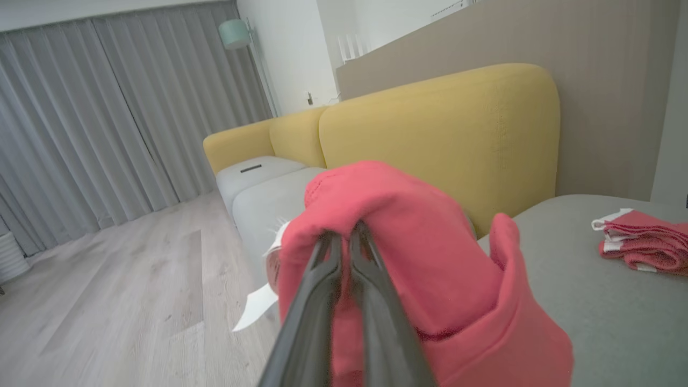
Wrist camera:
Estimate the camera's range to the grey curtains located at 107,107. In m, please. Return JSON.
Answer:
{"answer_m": 2.65}
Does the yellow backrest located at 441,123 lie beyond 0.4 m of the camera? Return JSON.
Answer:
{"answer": true}
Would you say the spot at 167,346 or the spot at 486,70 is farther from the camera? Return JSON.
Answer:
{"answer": "spot at 167,346"}
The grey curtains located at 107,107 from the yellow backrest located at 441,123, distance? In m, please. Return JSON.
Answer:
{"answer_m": 3.43}
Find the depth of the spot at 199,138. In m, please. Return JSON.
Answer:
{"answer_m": 3.13}
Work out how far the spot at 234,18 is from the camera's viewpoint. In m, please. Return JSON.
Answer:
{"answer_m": 3.05}
